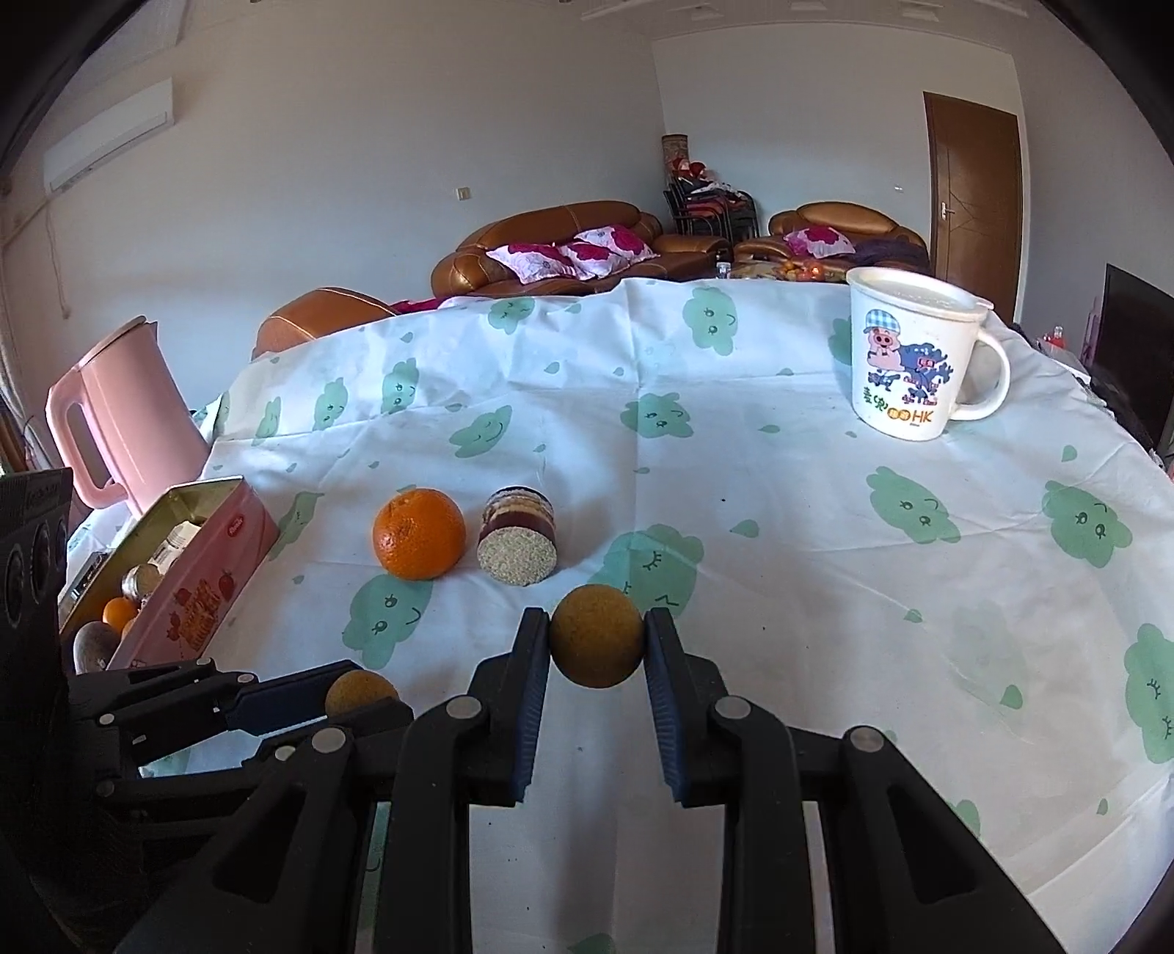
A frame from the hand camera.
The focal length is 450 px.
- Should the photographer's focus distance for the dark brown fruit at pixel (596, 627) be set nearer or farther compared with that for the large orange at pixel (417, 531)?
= nearer
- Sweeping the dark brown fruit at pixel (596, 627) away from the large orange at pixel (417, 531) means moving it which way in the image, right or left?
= right
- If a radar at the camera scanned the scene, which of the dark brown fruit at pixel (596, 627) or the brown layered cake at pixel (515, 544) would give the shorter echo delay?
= the dark brown fruit
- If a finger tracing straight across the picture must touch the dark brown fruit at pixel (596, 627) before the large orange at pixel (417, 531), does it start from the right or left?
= right
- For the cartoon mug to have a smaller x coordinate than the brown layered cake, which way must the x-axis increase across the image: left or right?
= left
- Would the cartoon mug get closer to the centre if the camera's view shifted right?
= yes
